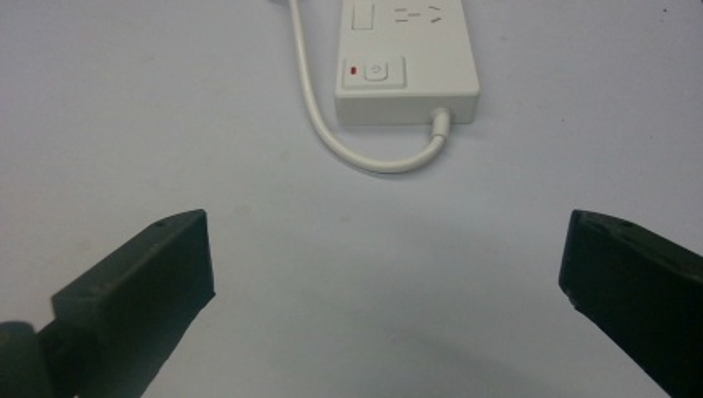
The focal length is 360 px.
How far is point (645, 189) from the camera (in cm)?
19.4
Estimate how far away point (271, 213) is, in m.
0.20
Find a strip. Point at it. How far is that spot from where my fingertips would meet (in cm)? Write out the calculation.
Where the fingertips would meet: pixel (379, 219), depth ≈ 11.2 cm
Strip: pixel (407, 57), depth ≈ 22.3 cm
Ahead = object depth - fingertip depth = 22.3 - 11.2 = 11.1 cm
Right of the fingertips ≈ 2.6 cm
Down from the fingertips ≈ -9.4 cm
Straight-line distance = √(ahead² + right² + down²) = √(11.1² + 2.6² + (-9.4)²) = 14.8 cm
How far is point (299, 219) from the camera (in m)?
0.20
